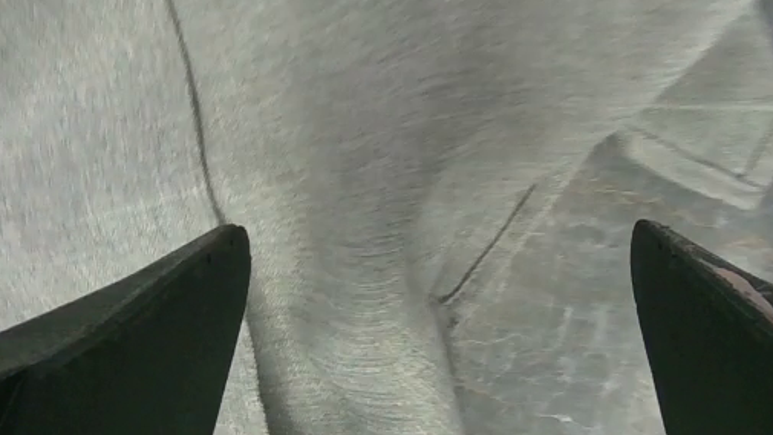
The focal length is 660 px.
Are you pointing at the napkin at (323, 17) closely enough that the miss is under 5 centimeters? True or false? true
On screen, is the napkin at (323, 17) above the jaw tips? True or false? true
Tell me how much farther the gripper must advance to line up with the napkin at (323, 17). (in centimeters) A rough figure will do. 9
